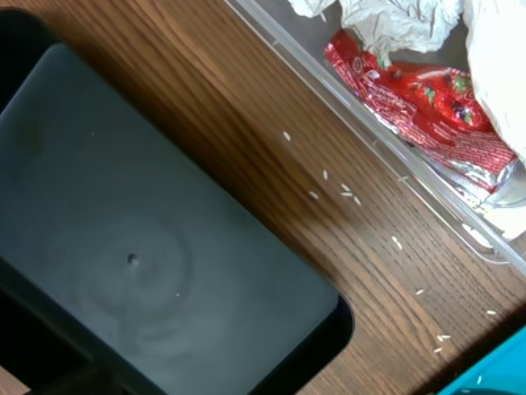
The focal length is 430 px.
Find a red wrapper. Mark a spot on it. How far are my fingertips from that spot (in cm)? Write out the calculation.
Where the fingertips would meet: pixel (320, 382), depth ≈ 9.5 cm
Red wrapper: pixel (418, 96), depth ≈ 23.5 cm
Ahead = object depth - fingertip depth = 23.5 - 9.5 = 14.0 cm
Right of the fingertips ≈ 5.3 cm
Down from the fingertips ≈ -10.8 cm
Total distance = sqrt(ahead^2 + right^2 + down^2) = sqrt(14.0^2 + 5.3^2 + (-10.8)^2) = 18.5 cm
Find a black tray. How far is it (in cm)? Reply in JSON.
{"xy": [26, 342], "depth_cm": 29.7}
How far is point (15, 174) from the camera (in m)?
0.285
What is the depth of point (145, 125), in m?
0.274
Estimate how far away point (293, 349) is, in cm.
30.3
